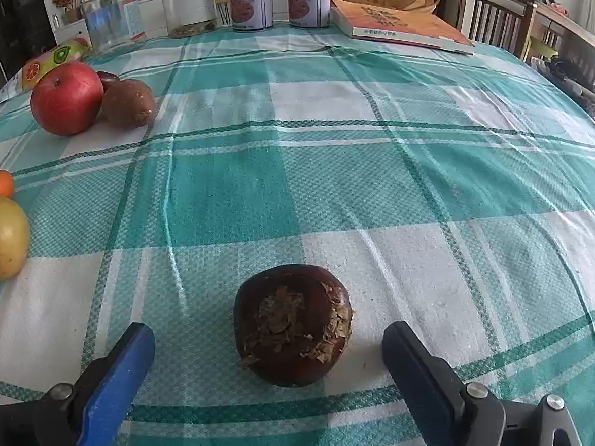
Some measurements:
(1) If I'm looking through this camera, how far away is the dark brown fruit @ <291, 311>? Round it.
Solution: The dark brown fruit @ <291, 311> sits about 0.10 metres away.
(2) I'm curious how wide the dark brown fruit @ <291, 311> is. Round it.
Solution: I'd estimate 0.04 metres.
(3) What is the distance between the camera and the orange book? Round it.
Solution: Looks like 0.34 metres.
